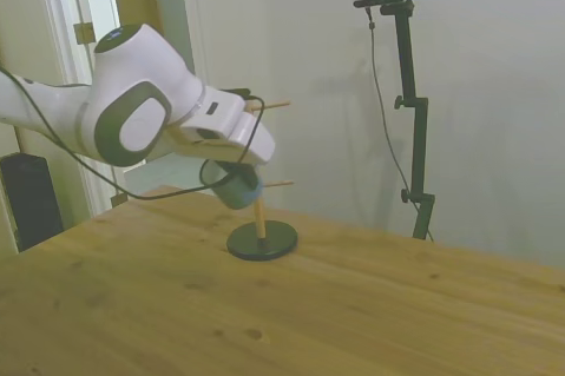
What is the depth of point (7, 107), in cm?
56.1
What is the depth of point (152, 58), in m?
0.565
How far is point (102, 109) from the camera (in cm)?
53.8
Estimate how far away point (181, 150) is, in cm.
74.8
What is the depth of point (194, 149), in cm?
72.0
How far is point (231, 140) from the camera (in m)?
0.619
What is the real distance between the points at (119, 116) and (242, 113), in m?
0.175
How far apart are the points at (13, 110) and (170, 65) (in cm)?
20.0
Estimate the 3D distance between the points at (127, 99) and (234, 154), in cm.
19.3
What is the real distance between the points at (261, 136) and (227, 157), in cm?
7.8
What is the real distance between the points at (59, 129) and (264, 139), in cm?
27.3
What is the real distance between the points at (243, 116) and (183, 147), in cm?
14.8
